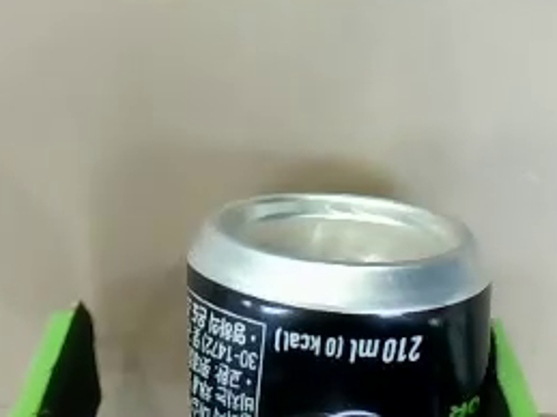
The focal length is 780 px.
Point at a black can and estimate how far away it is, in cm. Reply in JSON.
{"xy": [338, 308], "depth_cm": 10.8}
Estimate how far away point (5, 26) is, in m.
0.148
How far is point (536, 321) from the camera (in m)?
0.164
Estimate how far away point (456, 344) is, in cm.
11.1
